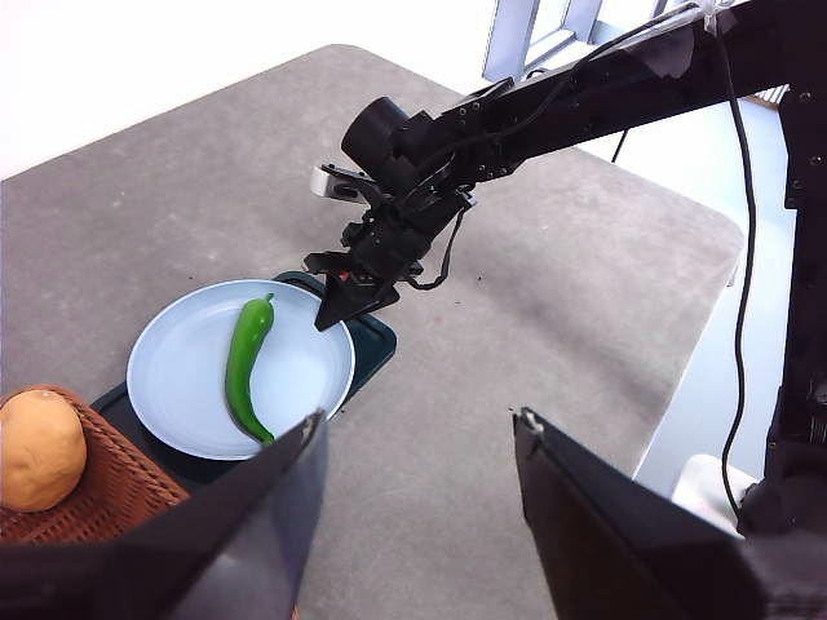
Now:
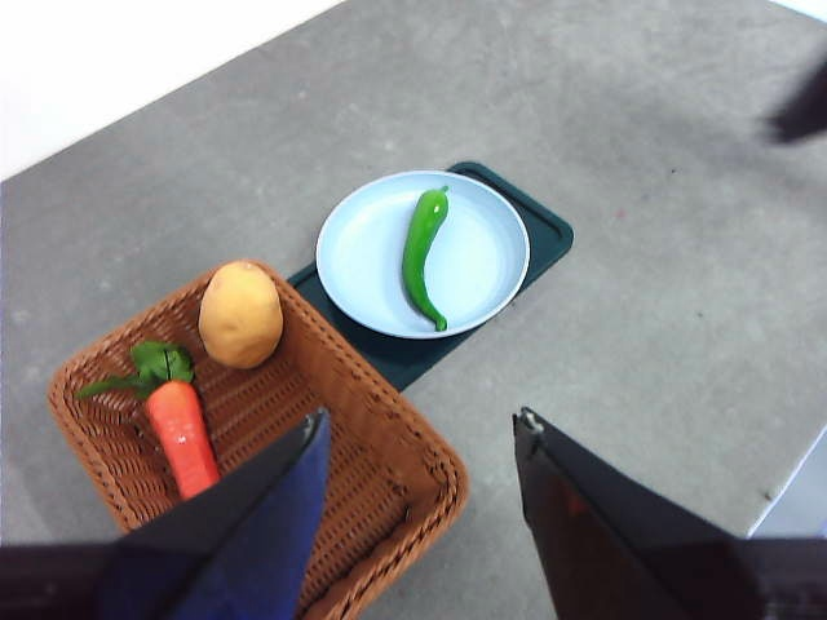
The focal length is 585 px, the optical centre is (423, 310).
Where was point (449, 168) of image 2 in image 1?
[274, 277]
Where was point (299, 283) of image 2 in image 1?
[106, 407]
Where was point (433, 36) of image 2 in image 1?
[256, 152]
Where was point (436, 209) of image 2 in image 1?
[261, 319]
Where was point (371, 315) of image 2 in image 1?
[189, 438]
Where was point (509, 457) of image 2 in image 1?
[342, 574]
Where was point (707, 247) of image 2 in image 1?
[512, 346]
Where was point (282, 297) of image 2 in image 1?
[86, 425]
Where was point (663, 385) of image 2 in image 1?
[484, 479]
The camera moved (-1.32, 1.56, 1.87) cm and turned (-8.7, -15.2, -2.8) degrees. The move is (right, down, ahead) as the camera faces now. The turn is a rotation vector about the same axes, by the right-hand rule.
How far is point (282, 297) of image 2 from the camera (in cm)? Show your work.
In image 1: (86, 425)
Lens distortion: small
Corrected for the turn = (86, 425) rotated by (8.7, 15.2, 2.8) degrees = (270, 316)
Disparity in y = 316 - 297 = 19 px
Pixels from centre = 316 - 310 = 6 px
Depth = (focal length * move down - pixels from centre * move ahead) / disparity = (585 * 1.56 - 6 * 1.87) / 19 = (912.6 - 11.22) / 19 = 901.38 / 19 = 47.4 cm
